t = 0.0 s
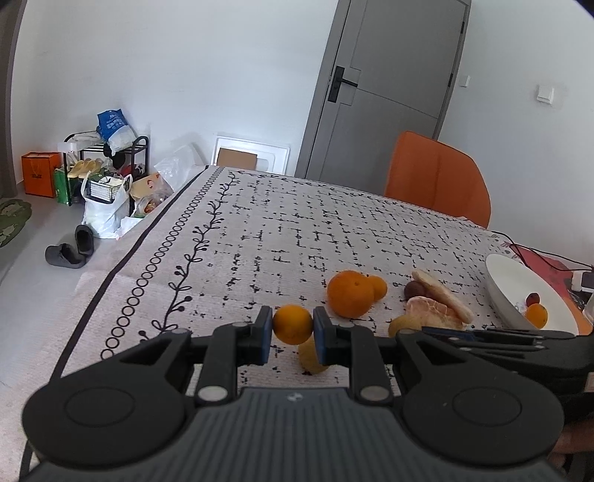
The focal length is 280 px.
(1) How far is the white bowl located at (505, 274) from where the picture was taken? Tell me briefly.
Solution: I'd estimate 35.4 centimetres.
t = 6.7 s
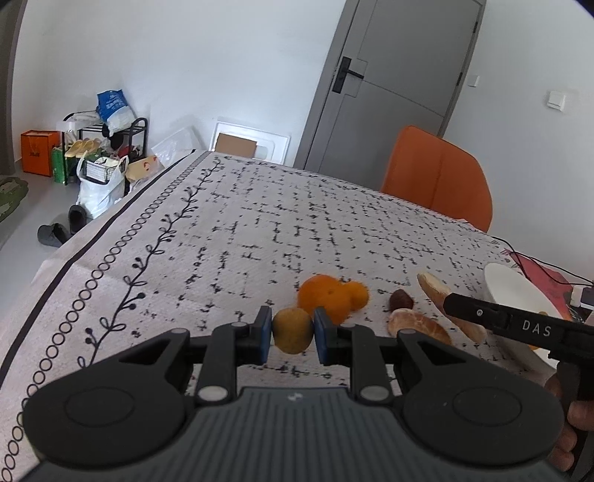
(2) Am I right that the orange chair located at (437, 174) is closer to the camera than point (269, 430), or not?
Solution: No
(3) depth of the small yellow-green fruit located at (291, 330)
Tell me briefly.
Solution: It's 12.8 centimetres away.
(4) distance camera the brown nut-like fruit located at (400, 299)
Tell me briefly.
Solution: 24.2 centimetres.
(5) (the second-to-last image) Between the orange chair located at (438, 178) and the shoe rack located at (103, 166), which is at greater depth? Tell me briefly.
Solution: That's the shoe rack.
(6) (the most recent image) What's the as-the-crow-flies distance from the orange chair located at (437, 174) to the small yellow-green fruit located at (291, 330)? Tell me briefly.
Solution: It's about 86.2 centimetres.
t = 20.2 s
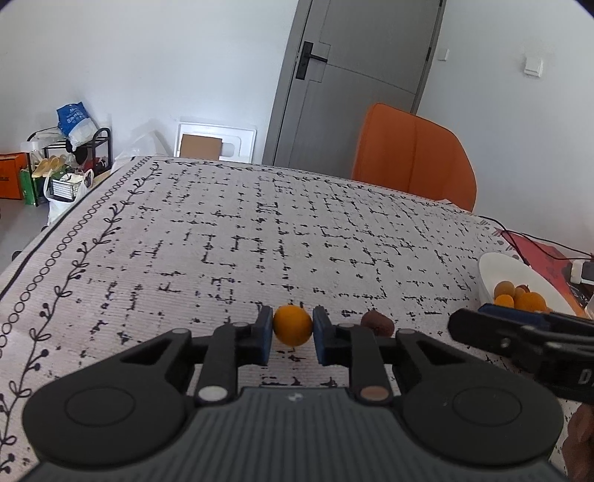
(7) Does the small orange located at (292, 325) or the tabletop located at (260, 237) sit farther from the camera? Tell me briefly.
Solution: It's the tabletop.
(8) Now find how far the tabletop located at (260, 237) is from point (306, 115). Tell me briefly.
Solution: They're about 146.3 centimetres apart.
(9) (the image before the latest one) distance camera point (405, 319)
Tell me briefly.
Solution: Maybe 22.4 centimetres.
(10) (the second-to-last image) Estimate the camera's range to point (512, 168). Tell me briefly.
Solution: Roughly 96.6 centimetres from the viewpoint.
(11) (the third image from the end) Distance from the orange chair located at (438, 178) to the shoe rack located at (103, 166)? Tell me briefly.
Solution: About 187.5 centimetres, straight-line.
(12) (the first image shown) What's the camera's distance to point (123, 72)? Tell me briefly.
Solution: It's 129.5 centimetres away.
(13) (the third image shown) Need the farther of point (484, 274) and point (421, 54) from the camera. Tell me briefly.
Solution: I'd go with point (421, 54).
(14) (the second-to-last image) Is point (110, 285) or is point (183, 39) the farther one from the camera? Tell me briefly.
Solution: Point (183, 39) is deeper.
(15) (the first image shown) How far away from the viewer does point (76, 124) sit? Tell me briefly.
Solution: I'd estimate 140.5 centimetres.
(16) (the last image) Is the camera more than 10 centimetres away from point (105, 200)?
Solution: Yes
